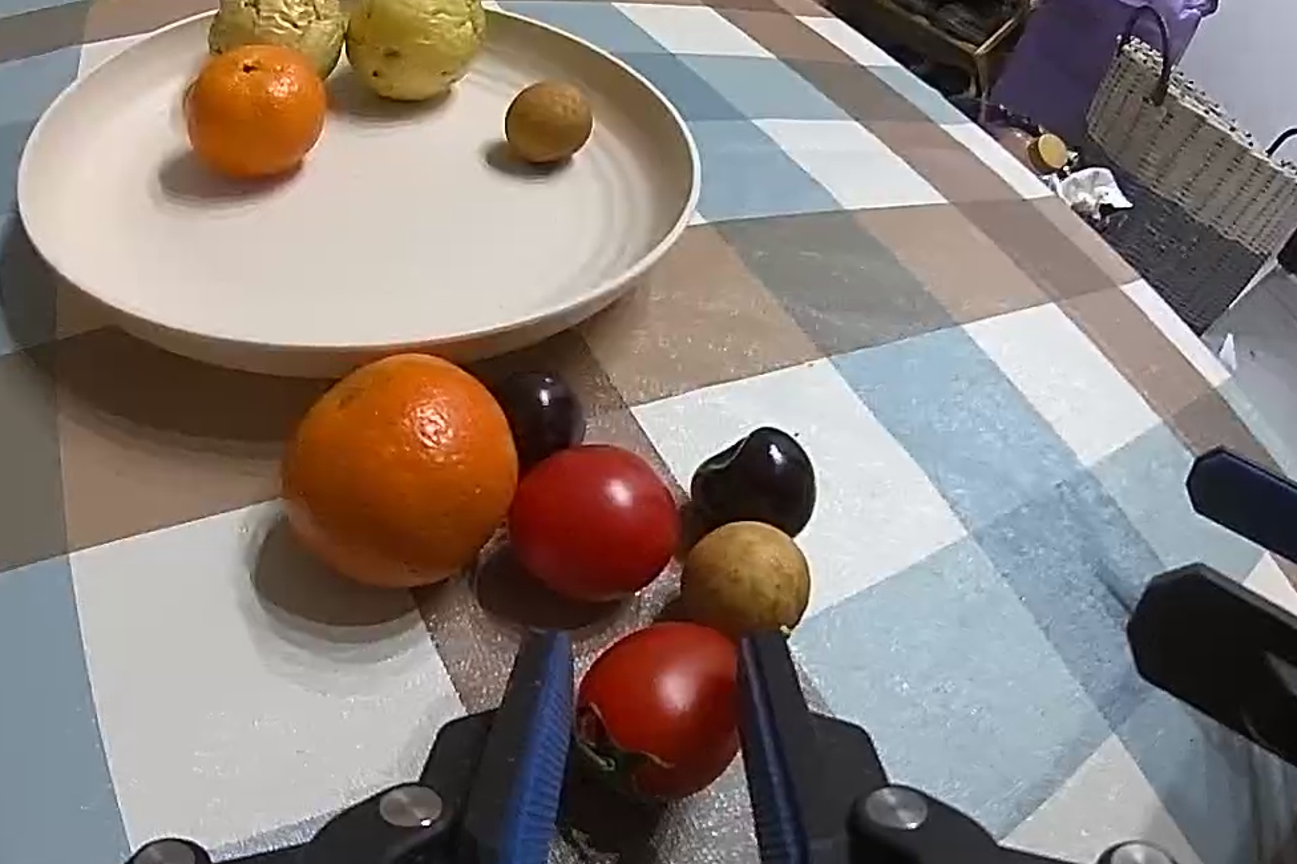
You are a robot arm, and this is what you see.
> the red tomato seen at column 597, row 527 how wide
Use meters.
0.029 m
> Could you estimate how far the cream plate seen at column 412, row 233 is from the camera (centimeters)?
21.4 cm
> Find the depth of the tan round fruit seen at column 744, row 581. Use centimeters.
14.3 cm
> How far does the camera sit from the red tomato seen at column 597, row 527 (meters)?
0.142 m
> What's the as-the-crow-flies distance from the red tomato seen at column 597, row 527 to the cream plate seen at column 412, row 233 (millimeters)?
117 mm
